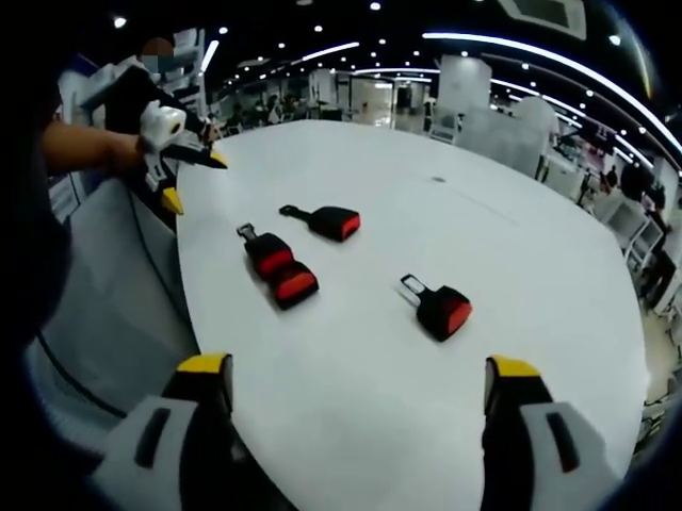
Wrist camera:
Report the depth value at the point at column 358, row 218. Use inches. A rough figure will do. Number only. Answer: 13
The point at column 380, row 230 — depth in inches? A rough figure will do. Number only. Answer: 14
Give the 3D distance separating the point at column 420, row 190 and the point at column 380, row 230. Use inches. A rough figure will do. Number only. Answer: 8
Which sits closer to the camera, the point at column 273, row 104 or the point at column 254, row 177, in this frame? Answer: point at column 254, row 177
